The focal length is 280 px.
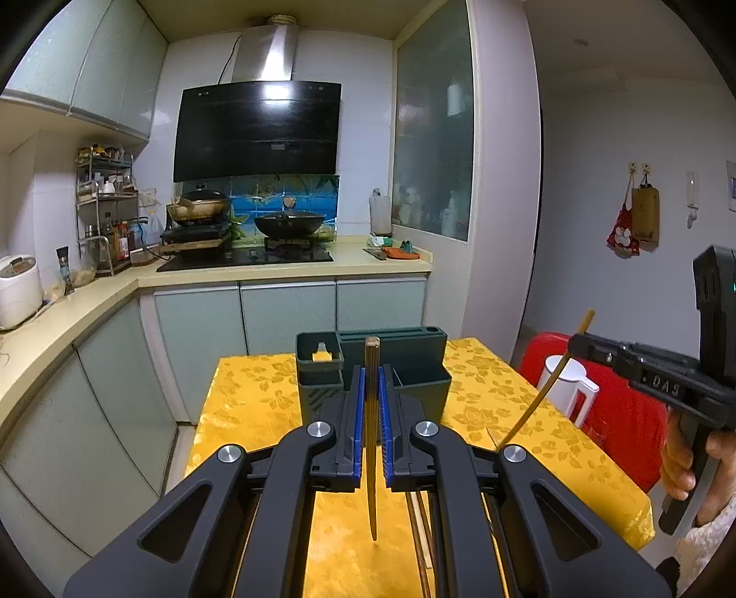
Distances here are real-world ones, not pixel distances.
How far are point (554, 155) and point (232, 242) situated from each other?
7.863 feet

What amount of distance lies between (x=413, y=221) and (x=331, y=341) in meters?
1.059

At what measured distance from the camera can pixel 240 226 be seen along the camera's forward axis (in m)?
1.377

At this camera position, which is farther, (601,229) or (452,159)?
(601,229)

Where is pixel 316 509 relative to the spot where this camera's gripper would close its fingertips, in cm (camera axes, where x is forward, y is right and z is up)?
(15.0, -6.3, -21.7)

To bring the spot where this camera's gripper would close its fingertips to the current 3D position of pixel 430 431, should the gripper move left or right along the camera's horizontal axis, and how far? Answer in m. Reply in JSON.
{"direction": "right", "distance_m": 0.019}

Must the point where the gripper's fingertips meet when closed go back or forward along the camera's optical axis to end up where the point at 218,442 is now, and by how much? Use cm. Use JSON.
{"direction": "forward", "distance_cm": 23.0}

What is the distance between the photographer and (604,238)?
4.609 ft

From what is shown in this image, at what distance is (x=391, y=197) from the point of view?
1.537m

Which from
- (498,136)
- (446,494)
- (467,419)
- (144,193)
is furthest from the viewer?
(144,193)

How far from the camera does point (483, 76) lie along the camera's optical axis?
0.659 m

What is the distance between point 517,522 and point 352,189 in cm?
160.6

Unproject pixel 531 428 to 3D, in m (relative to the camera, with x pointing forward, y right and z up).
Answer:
(0.410, 0.292, -0.219)

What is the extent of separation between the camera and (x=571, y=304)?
5.802ft

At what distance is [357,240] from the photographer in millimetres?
1568

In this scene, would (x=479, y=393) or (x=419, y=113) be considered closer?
(x=479, y=393)

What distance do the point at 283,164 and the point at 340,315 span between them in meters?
0.793

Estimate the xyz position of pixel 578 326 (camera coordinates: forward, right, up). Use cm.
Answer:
(170.8, 159.4, -15.5)

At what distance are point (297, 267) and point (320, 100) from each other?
2.962 ft

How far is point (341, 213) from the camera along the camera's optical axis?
59.73 inches

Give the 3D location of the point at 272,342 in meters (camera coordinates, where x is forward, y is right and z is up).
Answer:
(1.067, -0.374, -0.142)

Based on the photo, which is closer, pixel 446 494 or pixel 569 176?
pixel 446 494

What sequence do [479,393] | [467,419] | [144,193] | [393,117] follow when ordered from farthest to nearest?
[393,117] > [144,193] > [479,393] > [467,419]

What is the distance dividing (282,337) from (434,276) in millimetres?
649

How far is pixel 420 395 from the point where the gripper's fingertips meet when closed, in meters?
0.264

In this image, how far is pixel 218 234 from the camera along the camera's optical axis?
0.994 meters

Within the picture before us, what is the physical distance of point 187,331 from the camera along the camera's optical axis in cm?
94.5
